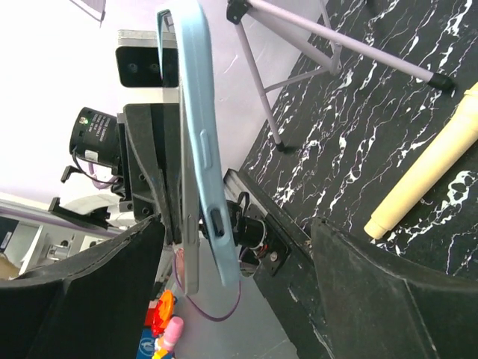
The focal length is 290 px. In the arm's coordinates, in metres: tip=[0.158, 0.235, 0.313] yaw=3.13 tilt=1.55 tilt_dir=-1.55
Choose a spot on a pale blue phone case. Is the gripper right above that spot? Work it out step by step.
Pale blue phone case: at (191, 29)
Where the gripper would land: (236, 221)
Error right in the picture ≈ 0.059 m (measured parallel to the ground, though from here the point appears left of the landing spot)
Error up in the picture ≈ 0.033 m
Picture right, in the arm's axes = (cos(yaw), sin(yaw)) = (cos(3.13), sin(3.13)) = (-1.000, 0.012)
Picture up, in the arm's axes = (-sin(yaw), cos(yaw)) = (-0.012, -1.000)
Move = error right × picture right + error up × picture up = 0.059 × (-1.000, 0.012) + 0.033 × (-0.012, -1.000) = (-0.059, -0.032) m
New position = tip + move = (0.158, 0.235) + (-0.059, -0.032) = (0.099, 0.203) m
Distance to move = √((-0.059)² + (-0.032)²) = 0.067 m
Lined up (within 0.02 m)? 0.067 ≥ 0.02, so no
